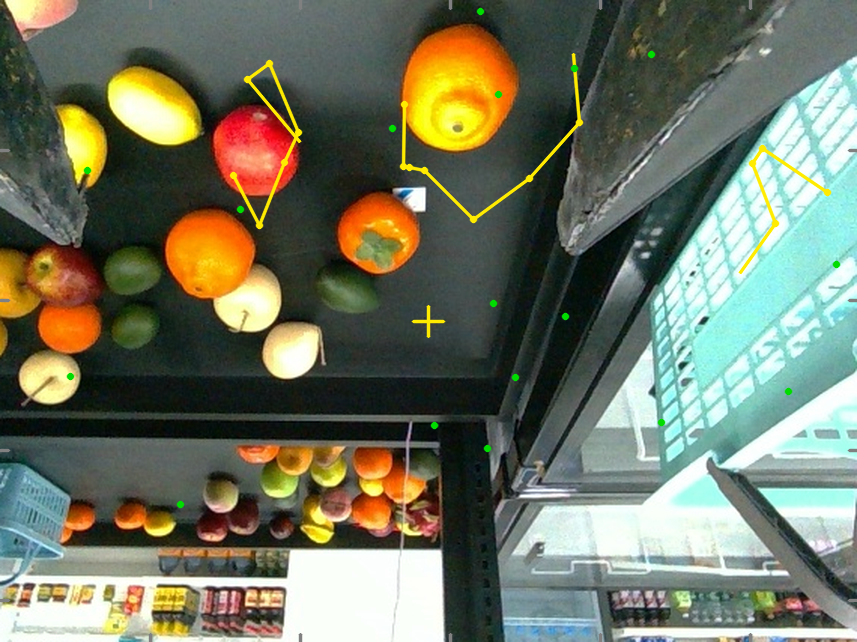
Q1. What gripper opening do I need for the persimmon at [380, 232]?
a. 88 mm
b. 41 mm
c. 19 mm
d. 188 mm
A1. a

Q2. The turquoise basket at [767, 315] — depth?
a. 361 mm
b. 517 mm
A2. a

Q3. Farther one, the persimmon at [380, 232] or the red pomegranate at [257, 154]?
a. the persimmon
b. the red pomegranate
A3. a

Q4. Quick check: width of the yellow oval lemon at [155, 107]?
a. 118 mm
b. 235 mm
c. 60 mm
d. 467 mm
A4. c

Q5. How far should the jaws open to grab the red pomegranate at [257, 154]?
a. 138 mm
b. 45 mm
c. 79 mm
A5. c

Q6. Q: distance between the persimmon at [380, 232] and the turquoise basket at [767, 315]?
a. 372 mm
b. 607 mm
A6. a

